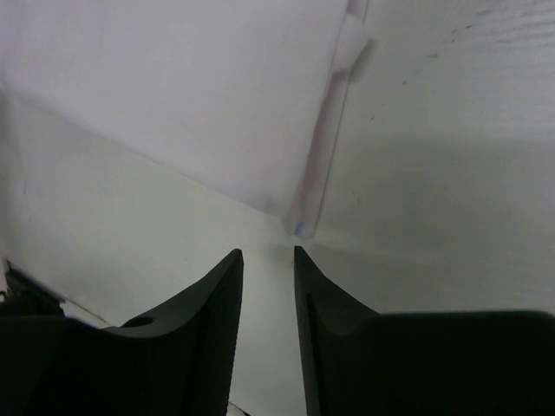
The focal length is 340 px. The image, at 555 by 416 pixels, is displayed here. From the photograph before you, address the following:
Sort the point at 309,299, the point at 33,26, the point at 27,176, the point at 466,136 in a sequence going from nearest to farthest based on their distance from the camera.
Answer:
the point at 309,299 → the point at 466,136 → the point at 33,26 → the point at 27,176

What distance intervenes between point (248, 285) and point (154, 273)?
0.306 ft

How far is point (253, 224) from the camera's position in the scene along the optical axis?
0.591 ft

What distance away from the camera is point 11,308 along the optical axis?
0.398 m

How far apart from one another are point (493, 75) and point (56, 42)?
299mm

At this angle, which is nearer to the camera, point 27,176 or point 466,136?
point 466,136

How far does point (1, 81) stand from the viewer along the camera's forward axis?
348 mm

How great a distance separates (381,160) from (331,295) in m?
0.064

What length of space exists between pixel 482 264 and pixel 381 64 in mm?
80

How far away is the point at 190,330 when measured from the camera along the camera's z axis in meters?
0.067

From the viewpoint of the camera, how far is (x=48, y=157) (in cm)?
32.0

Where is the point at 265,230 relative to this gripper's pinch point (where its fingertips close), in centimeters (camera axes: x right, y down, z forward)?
(-0.2, -0.9, 2.7)

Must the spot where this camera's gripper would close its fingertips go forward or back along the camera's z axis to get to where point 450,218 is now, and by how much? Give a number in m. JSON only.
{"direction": "back", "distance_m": 0.027}

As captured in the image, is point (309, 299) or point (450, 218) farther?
point (450, 218)

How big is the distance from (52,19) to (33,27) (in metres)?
0.038

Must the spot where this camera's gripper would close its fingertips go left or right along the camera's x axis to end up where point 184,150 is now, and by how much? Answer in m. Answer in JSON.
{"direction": "left", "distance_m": 0.051}

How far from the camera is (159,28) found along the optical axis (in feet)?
0.620

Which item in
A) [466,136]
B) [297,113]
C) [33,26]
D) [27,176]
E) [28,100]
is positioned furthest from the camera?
[27,176]

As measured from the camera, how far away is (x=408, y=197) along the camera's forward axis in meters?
0.129

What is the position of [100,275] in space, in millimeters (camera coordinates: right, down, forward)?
(-162, 58, 307)

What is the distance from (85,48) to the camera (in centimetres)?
23.8

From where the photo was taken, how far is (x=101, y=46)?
0.738 feet

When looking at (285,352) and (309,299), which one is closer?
(309,299)

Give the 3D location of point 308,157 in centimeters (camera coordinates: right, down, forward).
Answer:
(1.3, -2.4, 15.1)

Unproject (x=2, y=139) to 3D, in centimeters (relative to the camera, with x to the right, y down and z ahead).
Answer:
(-31.8, -8.2, 38.8)

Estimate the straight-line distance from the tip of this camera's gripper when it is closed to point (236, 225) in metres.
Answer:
0.044

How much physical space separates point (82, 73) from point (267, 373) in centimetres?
24.4
